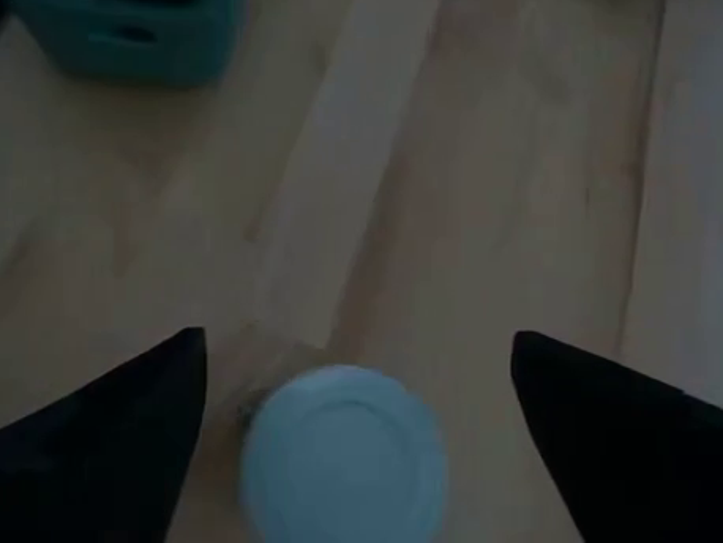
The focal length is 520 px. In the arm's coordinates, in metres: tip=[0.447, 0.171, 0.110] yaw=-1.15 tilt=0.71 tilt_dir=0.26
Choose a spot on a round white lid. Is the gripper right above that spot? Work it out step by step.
Round white lid: at (344, 479)
Where the gripper would land: (361, 354)
Error right in the image ≈ -0.004 m
Error up in the image ≈ -0.026 m
Image right, in the arm's axes = (cos(yaw), sin(yaw)) = (cos(-1.15), sin(-1.15)) = (0.408, -0.913)
Image up, in the arm's axes = (-sin(yaw), cos(yaw)) = (0.913, 0.408)
Move = error right · image right + error up · image up = -0.004 · (0.408, -0.913) + (-0.026) · (0.913, 0.408) = (-0.025, -0.007) m
New position = tip + move = (0.447, 0.171) + (-0.025, -0.007) = (0.422, 0.164) m
Distance to move = √((-0.025)² + (-0.007)²) = 0.026 m
Lined up (within 0.02 m)? 0.026 ≥ 0.02, so no
